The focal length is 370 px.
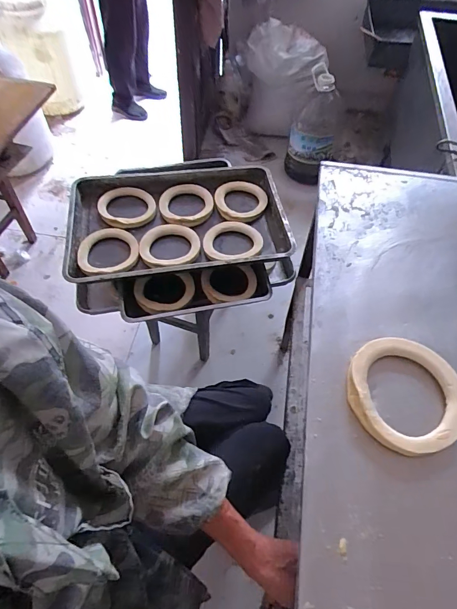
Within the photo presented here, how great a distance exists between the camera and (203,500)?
0.466m

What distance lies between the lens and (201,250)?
3.313 ft

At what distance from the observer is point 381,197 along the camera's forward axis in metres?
0.771

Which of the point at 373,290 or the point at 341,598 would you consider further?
the point at 373,290

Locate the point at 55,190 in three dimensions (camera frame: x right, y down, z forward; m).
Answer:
(-1.043, -0.688, 2.248)

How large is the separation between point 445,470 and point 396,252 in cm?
38.5

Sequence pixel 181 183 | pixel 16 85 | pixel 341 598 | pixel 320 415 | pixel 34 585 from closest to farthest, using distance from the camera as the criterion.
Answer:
pixel 34 585 → pixel 341 598 → pixel 320 415 → pixel 181 183 → pixel 16 85

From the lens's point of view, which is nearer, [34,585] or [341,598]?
[34,585]

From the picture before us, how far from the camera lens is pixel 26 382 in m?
0.251

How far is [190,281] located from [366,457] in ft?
2.135

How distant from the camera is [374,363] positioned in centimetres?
54.5

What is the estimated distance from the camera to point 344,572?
411 mm

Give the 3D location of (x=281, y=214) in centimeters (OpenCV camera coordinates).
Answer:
(15.1, -25.6, 106.4)

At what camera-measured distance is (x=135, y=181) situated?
47.17 inches

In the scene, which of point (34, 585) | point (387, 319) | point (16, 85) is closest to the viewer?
point (34, 585)

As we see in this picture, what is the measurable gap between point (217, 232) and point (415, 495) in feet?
2.629

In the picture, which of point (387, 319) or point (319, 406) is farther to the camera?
point (387, 319)

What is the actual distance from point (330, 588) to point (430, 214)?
2.255 feet

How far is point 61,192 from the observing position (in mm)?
2237

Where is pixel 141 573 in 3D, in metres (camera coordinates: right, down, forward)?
(-0.119, 0.368, 0.510)

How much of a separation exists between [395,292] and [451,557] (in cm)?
38.2

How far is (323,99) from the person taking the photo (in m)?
2.268

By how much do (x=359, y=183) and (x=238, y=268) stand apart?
0.347 meters
